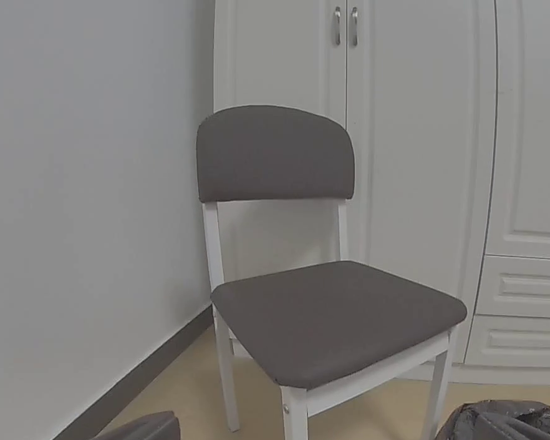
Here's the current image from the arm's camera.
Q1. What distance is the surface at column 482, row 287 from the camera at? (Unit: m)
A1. Roughly 0.784 metres.

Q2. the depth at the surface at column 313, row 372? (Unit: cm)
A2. Roughly 35.3 centimetres.

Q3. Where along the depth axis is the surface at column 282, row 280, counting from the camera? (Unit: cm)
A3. Roughly 66.1 centimetres.

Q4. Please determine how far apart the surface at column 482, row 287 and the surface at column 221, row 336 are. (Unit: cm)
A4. Roughly 72.0 centimetres.

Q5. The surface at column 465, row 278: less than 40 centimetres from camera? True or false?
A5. False.

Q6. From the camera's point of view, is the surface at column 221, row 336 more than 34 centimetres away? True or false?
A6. True.

